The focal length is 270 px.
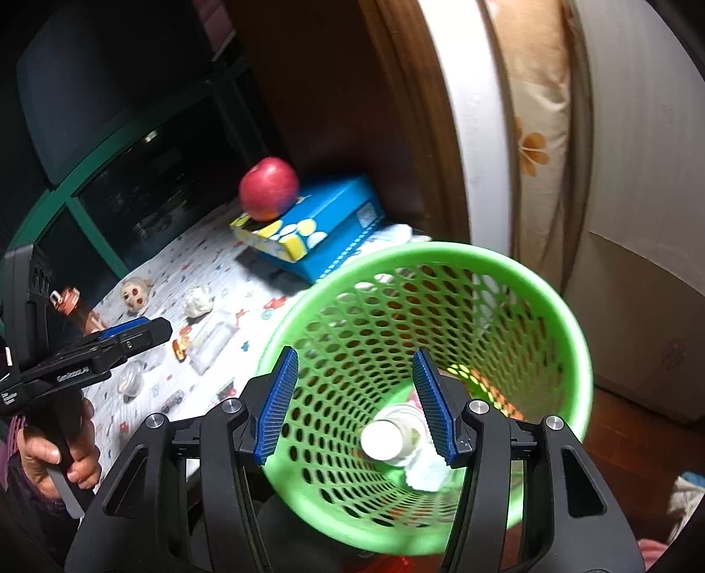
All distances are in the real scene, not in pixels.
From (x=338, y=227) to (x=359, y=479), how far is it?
1.020 ft

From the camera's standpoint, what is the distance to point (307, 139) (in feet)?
1.350

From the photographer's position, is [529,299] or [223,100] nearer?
[529,299]

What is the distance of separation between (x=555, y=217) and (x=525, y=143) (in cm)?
20.9

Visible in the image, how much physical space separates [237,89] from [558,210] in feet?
3.364

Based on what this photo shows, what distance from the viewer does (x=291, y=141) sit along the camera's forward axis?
1.471 ft

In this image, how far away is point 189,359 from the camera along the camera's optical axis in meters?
0.365

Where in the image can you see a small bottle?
(71, 304)

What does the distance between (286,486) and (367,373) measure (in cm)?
22.1

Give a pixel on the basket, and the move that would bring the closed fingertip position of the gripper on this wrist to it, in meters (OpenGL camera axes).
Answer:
(441, 249), offset (0.086, 0.072, -0.132)

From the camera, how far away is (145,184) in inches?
25.36

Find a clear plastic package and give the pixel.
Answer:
(212, 340)

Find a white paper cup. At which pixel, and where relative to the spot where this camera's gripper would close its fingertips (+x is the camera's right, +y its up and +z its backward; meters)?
[384, 441], offset (0.034, -0.147, -0.151)

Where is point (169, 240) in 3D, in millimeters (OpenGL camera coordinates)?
(-634, 152, -769)

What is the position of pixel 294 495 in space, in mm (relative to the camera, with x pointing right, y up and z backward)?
(-40, -141, -139)

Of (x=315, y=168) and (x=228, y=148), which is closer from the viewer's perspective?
(x=315, y=168)

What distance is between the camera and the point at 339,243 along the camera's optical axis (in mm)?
366

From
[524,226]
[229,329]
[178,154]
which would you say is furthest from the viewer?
[178,154]

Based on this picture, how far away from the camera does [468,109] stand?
344 millimetres

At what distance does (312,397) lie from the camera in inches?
10.66

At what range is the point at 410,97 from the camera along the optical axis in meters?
0.243
